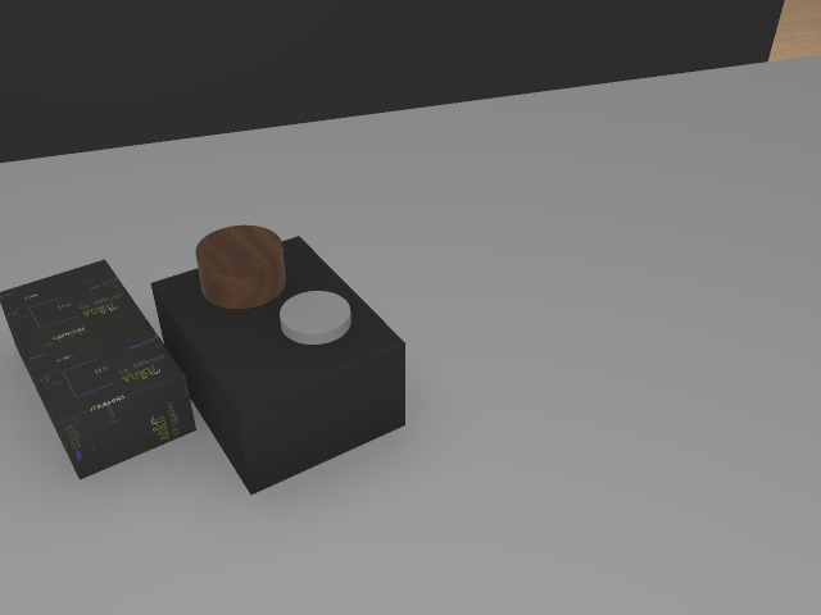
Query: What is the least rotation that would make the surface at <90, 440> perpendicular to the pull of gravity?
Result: 90°
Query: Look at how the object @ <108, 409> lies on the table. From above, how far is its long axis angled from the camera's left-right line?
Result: 56°
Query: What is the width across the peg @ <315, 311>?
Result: 3 centimetres
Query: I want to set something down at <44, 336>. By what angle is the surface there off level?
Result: 0°
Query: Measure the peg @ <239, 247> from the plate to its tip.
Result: 2 centimetres
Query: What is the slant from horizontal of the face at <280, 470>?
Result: 90°
